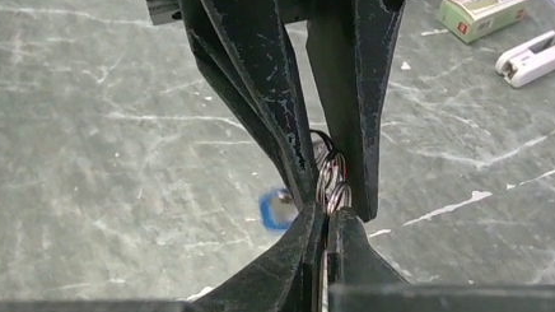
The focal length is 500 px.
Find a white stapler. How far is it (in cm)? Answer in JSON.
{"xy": [536, 56], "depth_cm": 57.9}
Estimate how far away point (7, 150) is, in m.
0.42
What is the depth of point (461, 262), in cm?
43.1
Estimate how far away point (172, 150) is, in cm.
45.2
